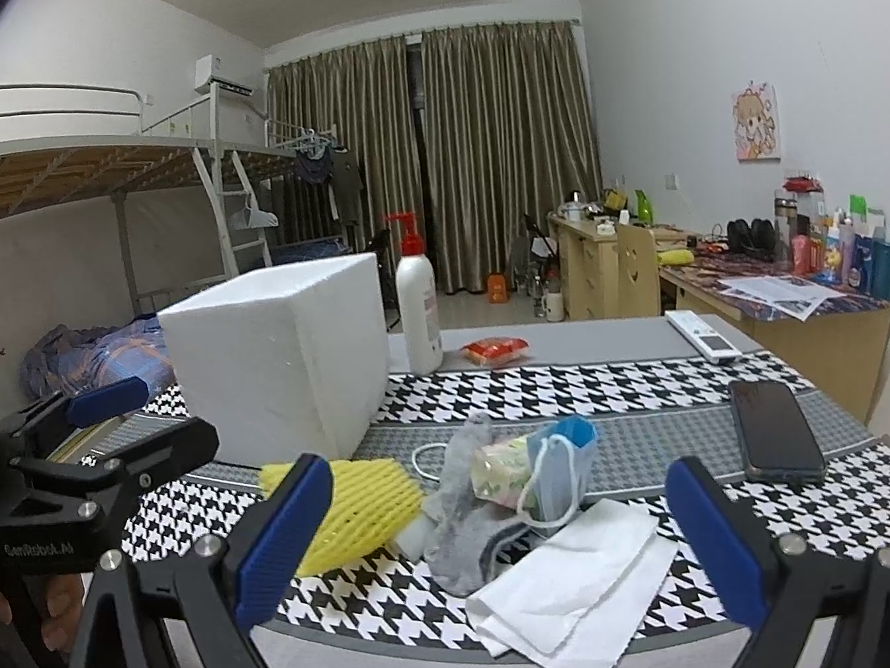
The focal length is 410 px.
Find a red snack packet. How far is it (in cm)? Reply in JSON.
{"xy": [496, 349], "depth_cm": 50.4}
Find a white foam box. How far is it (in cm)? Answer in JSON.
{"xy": [280, 361], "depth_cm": 27.8}
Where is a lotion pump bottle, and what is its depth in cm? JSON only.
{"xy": [419, 308], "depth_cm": 47.7}
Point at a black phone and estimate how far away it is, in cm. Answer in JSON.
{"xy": [776, 431], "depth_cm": 29.5}
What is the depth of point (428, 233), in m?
3.929
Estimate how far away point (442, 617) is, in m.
0.190
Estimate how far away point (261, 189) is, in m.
3.454
